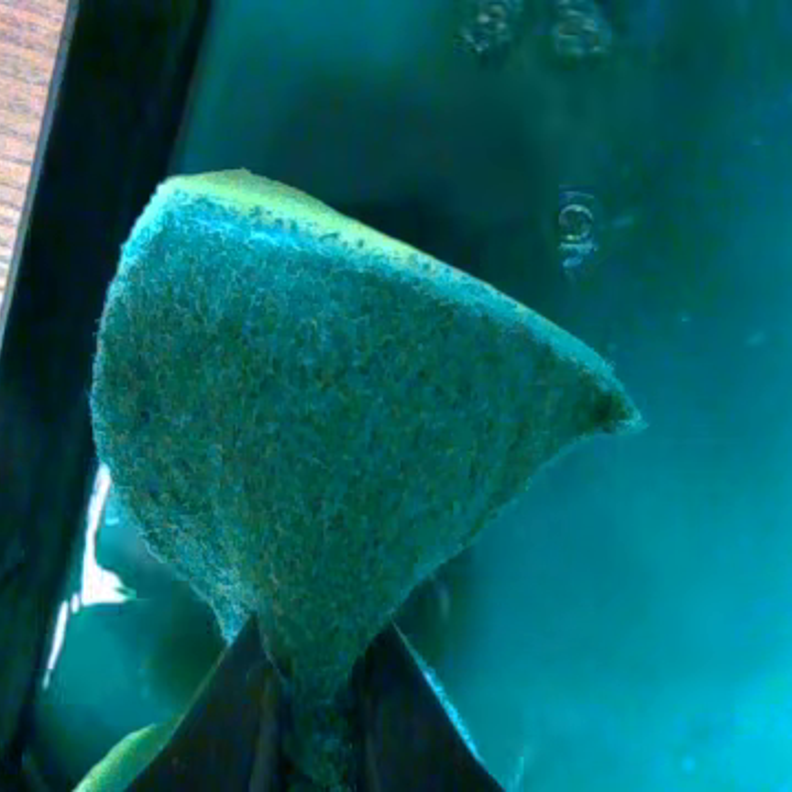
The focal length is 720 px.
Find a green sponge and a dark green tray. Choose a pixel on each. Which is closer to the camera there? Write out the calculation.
Green sponge: pixel (313, 419), depth ≈ 8.0 cm
Dark green tray: pixel (746, 434), depth ≈ 13.1 cm
Depths: 8.0 < 13.1
Closer to the camera: green sponge
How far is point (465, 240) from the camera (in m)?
0.127
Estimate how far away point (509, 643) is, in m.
0.141
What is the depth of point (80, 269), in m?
0.130
